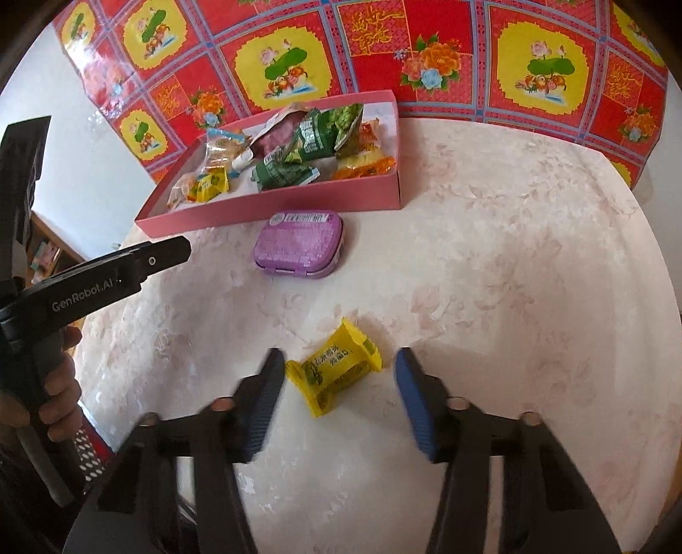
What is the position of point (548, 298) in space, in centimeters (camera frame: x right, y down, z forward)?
(12.3, 0.8, 12.0)

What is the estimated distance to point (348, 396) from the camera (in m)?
0.124

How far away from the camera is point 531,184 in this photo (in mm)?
163

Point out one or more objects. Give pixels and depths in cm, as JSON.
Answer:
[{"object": "pink tray", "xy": [273, 204], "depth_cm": 18.4}, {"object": "yellow candy packet", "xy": [335, 370], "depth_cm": 11.3}]

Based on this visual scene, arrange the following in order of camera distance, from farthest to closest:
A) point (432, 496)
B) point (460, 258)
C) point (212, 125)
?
1. point (212, 125)
2. point (460, 258)
3. point (432, 496)

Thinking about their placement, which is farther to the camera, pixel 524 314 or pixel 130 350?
pixel 130 350

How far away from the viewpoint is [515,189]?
0.165 m

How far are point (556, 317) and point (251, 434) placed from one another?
16.1 cm

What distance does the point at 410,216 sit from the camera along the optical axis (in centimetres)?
17.2

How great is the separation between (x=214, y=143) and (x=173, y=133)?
17.7 cm

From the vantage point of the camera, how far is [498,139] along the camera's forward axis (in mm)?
200

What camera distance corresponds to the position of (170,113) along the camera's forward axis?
266 millimetres

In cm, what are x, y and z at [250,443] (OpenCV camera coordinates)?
(-2.7, 4.7, 6.5)

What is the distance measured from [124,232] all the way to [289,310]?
0.918 meters

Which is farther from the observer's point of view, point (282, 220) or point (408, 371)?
point (282, 220)

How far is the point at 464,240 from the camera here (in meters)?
0.153

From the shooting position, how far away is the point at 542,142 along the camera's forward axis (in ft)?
0.611

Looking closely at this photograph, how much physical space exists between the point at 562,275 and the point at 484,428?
0.414ft
